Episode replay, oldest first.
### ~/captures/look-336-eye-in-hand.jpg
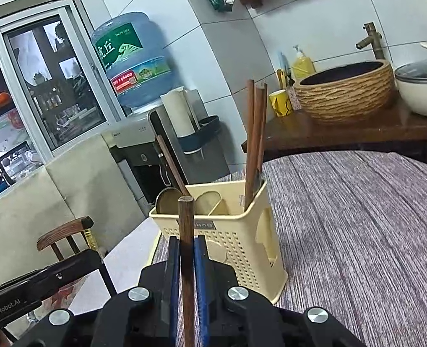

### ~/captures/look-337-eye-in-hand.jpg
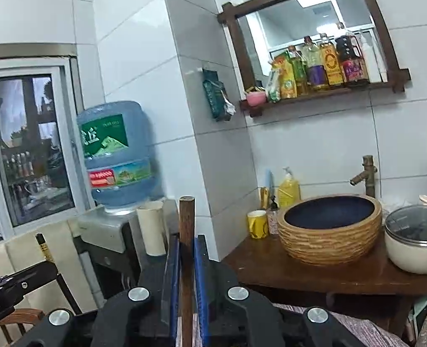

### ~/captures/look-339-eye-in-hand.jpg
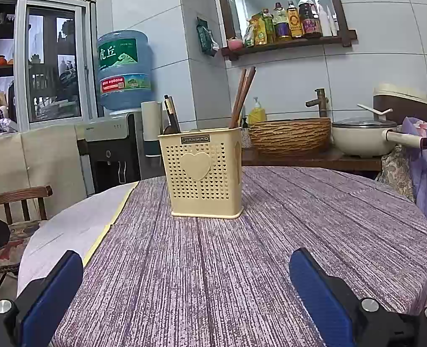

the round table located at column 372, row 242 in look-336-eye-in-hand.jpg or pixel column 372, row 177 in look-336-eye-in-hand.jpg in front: the round table located at column 372, row 242 in look-336-eye-in-hand.jpg
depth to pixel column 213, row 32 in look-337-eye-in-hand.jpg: 105.9 cm
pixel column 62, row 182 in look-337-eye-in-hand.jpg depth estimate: 99.7 cm
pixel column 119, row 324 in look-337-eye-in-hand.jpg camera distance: 6.0 cm
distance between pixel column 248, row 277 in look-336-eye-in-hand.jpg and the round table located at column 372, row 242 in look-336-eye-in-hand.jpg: 19.3 cm
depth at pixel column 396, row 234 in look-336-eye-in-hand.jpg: 30.2 cm
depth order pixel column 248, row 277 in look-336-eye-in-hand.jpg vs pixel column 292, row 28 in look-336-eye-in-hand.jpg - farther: pixel column 292, row 28 in look-336-eye-in-hand.jpg
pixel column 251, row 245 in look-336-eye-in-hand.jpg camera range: 25.6 cm
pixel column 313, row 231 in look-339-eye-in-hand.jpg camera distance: 35.7 cm
